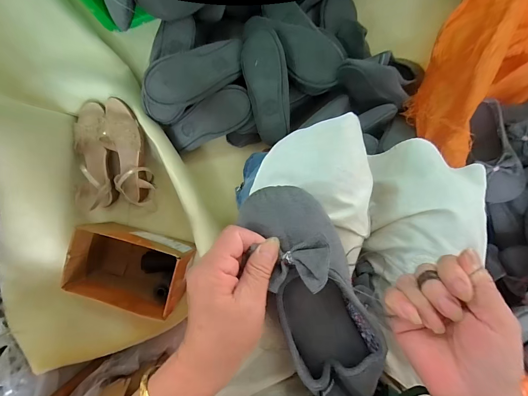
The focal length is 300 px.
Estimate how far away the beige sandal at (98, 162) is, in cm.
71.2
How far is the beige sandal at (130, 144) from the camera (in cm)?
70.7
